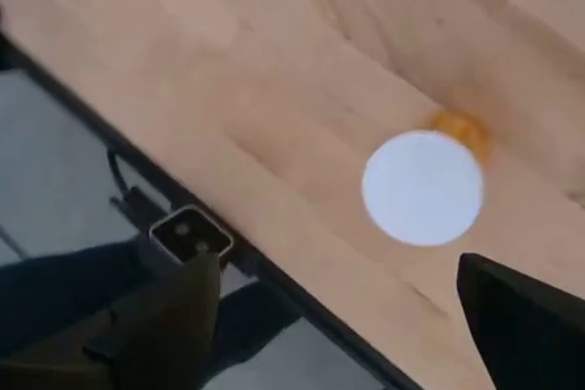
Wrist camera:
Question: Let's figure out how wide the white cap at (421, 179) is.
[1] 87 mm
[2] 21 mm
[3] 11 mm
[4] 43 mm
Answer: 4

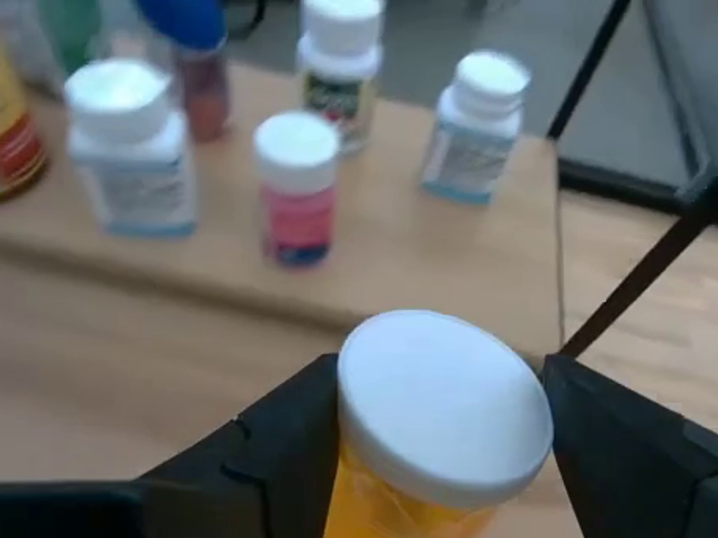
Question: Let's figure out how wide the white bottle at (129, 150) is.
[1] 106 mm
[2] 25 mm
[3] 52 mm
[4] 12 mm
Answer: 3

